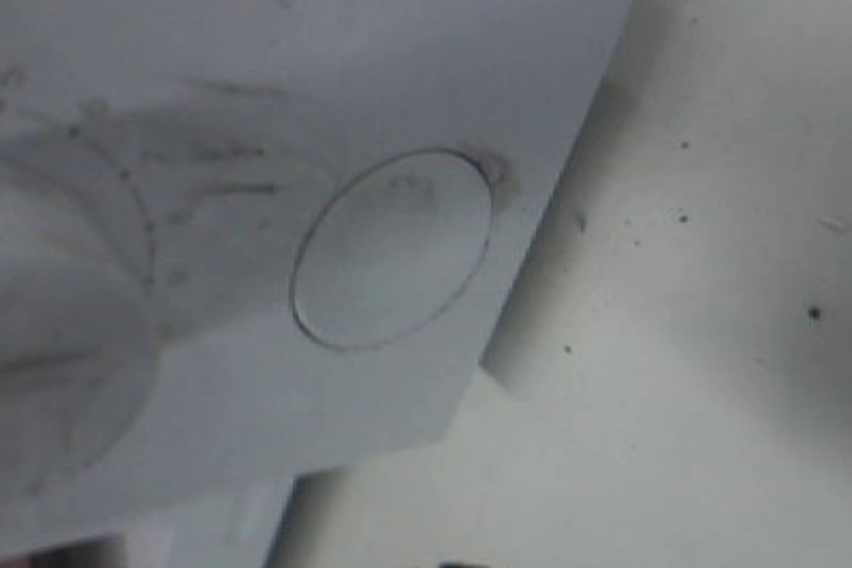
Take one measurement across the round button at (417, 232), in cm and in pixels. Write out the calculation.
Real size ~ 3.5 cm
Endpoints: (300, 320), (486, 181)
Size in the image = sqrt((486 - 300)**2 + (320 - 181)**2) = 232 px
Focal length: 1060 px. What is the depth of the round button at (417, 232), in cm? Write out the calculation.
Depth = focal length * real size / size in the image = 1060 * 3.5 / 232 = 16.0 cm
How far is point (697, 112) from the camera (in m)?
0.167
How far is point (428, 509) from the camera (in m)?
0.234
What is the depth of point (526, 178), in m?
0.165
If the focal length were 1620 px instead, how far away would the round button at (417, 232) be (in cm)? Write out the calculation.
Depth = focal length * real size / size in the image = 1620 * 3.5 / 232 = 24.4 cm
